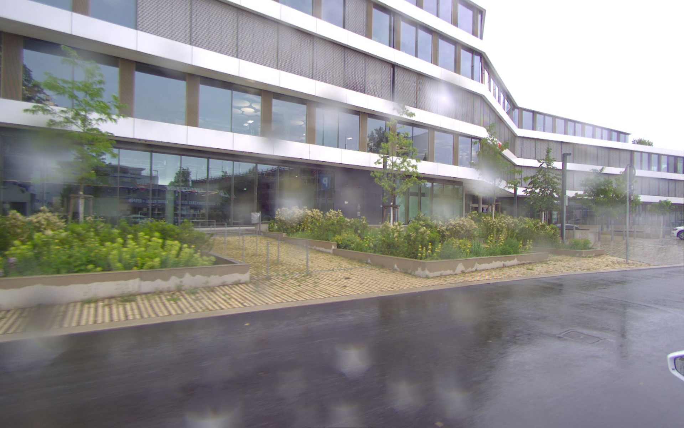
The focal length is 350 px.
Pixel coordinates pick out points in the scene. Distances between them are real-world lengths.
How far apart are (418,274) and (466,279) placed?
1.48m

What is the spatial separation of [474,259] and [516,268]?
1140 mm

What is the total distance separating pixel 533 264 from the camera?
404 inches

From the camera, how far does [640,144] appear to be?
6199 cm

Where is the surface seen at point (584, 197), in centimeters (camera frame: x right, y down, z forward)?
(2332, -177, 3410)

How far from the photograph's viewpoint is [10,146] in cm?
2757

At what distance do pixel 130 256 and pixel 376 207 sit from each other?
81.3ft

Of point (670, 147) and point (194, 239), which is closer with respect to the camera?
point (194, 239)

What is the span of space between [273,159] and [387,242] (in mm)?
16887

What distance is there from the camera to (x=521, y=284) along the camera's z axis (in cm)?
1137

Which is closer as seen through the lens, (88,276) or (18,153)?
(88,276)

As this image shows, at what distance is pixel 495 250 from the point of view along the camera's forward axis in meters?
10.9

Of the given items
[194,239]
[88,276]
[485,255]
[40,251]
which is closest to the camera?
[88,276]

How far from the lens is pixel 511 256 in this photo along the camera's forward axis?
1074cm

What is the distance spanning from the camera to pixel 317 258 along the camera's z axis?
410 inches

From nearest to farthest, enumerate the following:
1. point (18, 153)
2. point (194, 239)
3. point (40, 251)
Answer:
point (40, 251), point (194, 239), point (18, 153)

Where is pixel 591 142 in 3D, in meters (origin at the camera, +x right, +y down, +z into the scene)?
(41.33, -11.82, 58.60)

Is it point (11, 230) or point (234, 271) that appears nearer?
point (234, 271)

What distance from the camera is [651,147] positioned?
6313 cm

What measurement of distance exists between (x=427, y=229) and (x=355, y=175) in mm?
17692

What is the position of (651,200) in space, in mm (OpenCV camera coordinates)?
(46938, -2271, 53709)

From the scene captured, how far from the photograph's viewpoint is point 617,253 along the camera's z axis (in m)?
13.3

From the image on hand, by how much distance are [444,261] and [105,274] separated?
23.8 feet
